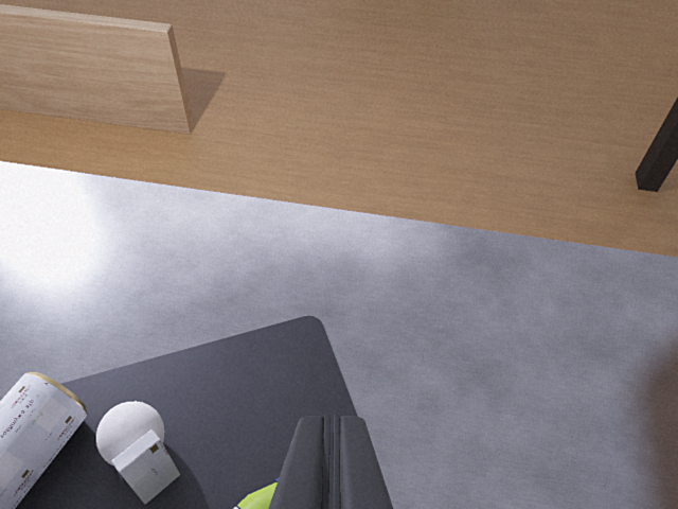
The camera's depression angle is 52 degrees.
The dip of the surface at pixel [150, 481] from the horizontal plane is 90 degrees.
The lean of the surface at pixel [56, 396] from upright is 56 degrees.
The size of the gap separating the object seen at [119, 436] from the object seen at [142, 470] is 8 mm.
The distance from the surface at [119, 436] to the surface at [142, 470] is 41 mm.
